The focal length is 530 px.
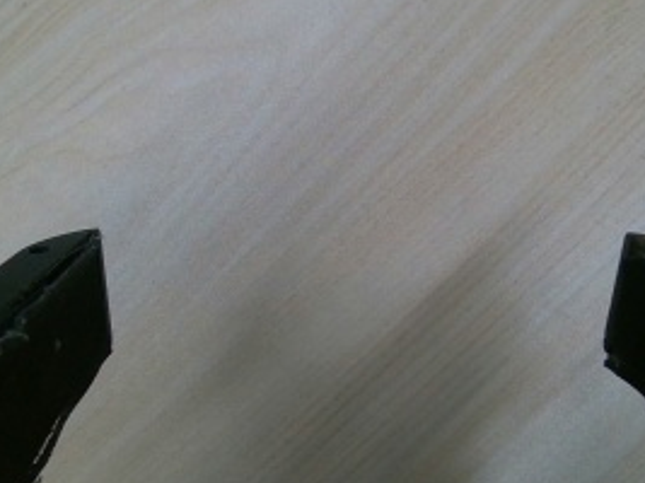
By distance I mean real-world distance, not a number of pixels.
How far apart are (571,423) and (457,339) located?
3.2cm

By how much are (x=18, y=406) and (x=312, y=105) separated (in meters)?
0.097

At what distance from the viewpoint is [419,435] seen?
0.126 metres

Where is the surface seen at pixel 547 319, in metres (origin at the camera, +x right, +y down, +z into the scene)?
(0.054, 0.019, 0.127)

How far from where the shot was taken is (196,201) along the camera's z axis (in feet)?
0.445

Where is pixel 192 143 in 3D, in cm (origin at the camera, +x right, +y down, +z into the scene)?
(-3.5, -2.6, 13.7)

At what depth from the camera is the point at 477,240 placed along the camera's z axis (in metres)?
0.130

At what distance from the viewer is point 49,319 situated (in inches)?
2.84

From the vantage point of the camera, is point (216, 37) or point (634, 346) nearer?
point (634, 346)

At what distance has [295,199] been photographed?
5.28 inches

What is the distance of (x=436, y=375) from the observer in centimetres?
12.7

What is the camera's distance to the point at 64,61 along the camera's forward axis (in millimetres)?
142

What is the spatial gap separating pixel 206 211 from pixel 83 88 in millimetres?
50

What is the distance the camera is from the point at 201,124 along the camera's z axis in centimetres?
13.8

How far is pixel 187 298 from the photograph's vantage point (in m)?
0.133

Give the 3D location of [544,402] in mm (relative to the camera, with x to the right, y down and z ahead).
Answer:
(52, 38, 125)

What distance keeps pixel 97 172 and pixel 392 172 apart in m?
0.078

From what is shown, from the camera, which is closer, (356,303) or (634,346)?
(634,346)

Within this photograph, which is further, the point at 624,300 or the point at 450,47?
the point at 450,47

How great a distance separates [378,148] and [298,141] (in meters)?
0.021

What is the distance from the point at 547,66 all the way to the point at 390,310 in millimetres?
75
